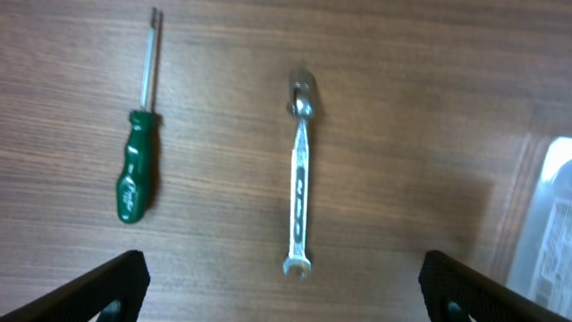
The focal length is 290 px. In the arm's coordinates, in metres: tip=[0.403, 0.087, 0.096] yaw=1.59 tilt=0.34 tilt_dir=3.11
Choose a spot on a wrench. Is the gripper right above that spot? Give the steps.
Wrench: pixel (300, 104)
Going straight down, the gripper lands at: (283, 192)
Gap right in the picture ≈ 0.009 m
Gap up in the picture ≈ 0.058 m
Picture right, in the arm's axes = (cos(yaw), sin(yaw)) = (cos(1.59), sin(1.59)) = (-0.019, 1.000)
Picture up, in the arm's axes = (-sin(yaw), cos(yaw)) = (-1.000, -0.019)
Move = gap right × picture right + gap up × picture up = 0.009 × (-0.019, 1.000) + 0.058 × (-1.000, -0.019) = (-0.058, 0.008) m
New position = tip + move = (0.403, 0.087) + (-0.058, 0.008) = (0.345, 0.095) m
Distance to move = √((-0.058)² + 0.008²) = 0.059 m
Lined up (within 0.02 m)? 0.059 ≥ 0.02, so no
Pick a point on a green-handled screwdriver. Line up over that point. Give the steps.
Green-handled screwdriver: pixel (134, 182)
Going straight down, the gripper lands at: (283, 192)
Gap right in the picture ≈ -0.094 m
Gap up in the picture ≈ 0.010 m
Picture right, in the arm's axes = (cos(yaw), sin(yaw)) = (cos(1.59), sin(1.59)) = (-0.019, 1.000)
Picture up, in the arm's axes = (-sin(yaw), cos(yaw)) = (-1.000, -0.019)
Move = gap right × picture right + gap up × picture up = -0.094 × (-0.019, 1.000) + 0.010 × (-1.000, -0.019) = (-0.008, -0.094) m
New position = tip + move = (0.403, 0.087) + (-0.008, -0.094) = (0.395, -0.007) m
Distance to move = √((-0.008)² + (-0.094)²) = 0.094 m
Lined up before moving (within 0.02 m)? 0.094 ≥ 0.02, so no
